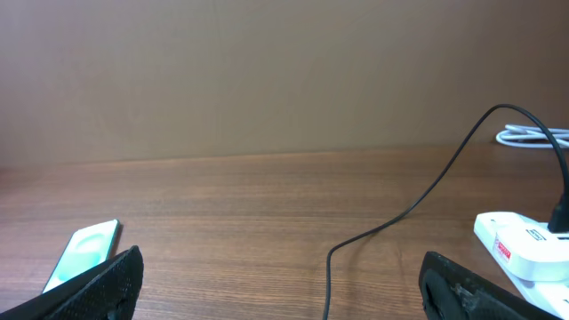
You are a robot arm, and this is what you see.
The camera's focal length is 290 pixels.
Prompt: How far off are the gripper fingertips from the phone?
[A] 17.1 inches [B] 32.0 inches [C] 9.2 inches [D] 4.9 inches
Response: A

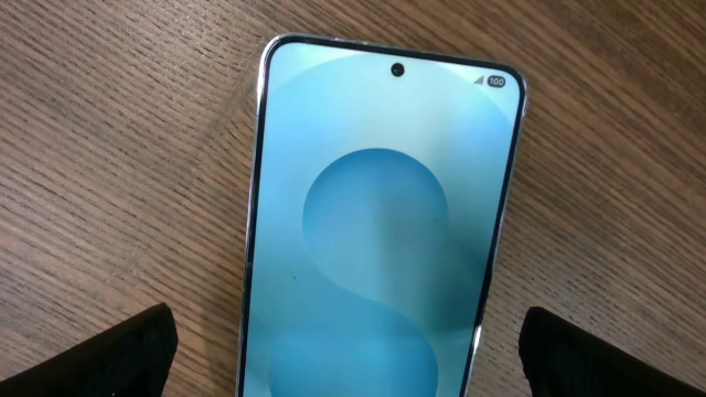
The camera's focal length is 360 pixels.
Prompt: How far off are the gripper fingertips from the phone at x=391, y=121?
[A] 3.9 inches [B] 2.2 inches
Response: B

